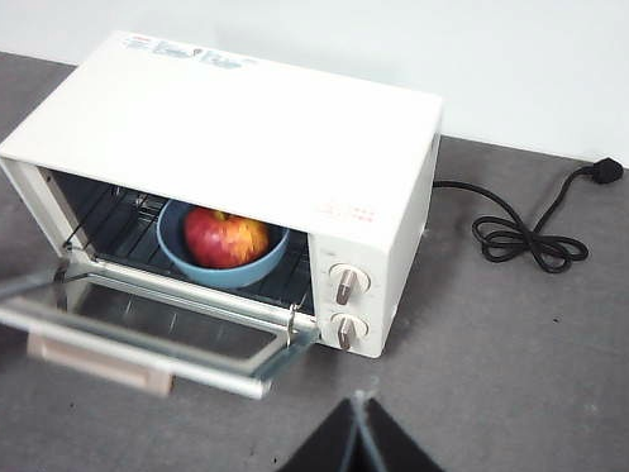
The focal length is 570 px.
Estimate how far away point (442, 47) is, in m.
0.74
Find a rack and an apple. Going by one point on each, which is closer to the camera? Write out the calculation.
Rack: pixel (115, 228), depth ≈ 59.6 cm
Apple: pixel (222, 241), depth ≈ 52.5 cm
Depths: 52.5 < 59.6
Closer to the camera: apple
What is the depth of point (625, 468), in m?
0.56
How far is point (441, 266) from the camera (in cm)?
70.0
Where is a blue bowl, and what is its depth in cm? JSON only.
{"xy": [251, 272], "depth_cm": 53.1}
